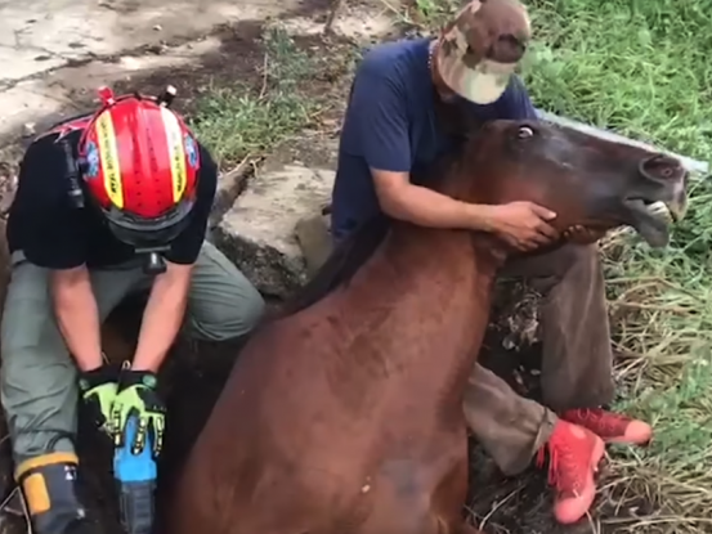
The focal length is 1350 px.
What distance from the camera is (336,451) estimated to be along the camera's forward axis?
2668 millimetres

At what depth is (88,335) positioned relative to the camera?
3037 millimetres

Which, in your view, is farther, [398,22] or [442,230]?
[398,22]

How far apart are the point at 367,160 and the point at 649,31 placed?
259 centimetres

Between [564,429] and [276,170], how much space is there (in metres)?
1.32

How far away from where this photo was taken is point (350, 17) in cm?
536

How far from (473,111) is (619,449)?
0.99 metres

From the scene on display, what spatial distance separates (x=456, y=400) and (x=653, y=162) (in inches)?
24.4

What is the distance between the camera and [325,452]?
2.67m

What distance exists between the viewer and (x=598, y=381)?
3.40 metres

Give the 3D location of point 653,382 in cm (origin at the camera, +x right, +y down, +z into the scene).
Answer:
(80, 31, 366)

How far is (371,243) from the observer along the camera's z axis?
113 inches

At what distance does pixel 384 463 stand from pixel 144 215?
2.30ft

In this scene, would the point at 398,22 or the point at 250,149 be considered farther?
the point at 398,22

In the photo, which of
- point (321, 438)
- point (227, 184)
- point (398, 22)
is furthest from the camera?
point (398, 22)

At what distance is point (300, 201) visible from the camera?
3.92 metres

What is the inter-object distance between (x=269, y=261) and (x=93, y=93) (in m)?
1.19

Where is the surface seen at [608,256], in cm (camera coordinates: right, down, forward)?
(75, -3, 404)

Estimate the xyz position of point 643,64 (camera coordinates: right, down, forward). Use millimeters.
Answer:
(1060, -747, 5015)

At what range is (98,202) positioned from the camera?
2.79m

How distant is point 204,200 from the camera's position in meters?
3.08

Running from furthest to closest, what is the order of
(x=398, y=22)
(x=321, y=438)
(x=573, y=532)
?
(x=398, y=22) → (x=573, y=532) → (x=321, y=438)

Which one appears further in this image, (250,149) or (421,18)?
(421,18)
